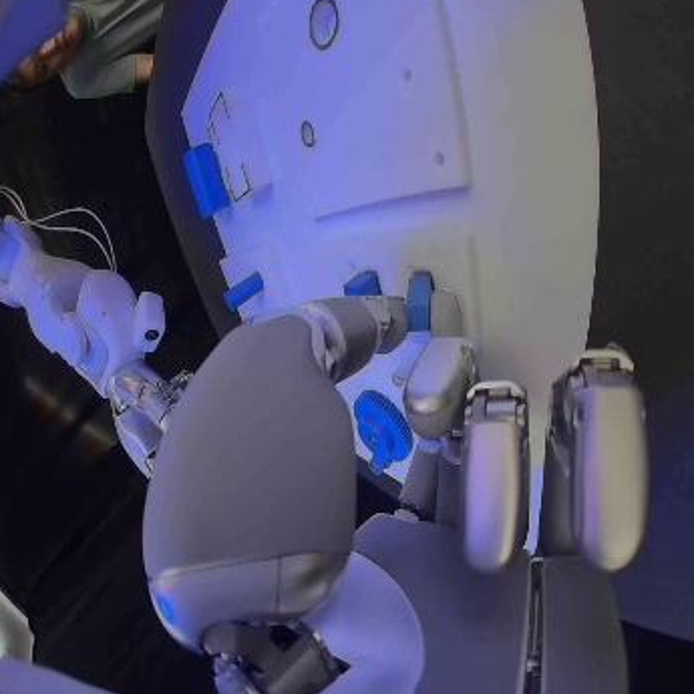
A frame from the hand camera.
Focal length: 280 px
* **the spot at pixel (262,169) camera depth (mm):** 187
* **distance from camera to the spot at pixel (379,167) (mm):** 122
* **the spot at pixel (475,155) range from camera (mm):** 93
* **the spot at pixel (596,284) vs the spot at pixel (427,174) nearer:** spot at pixel (596,284)
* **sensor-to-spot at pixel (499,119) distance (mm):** 80
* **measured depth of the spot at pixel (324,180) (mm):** 151
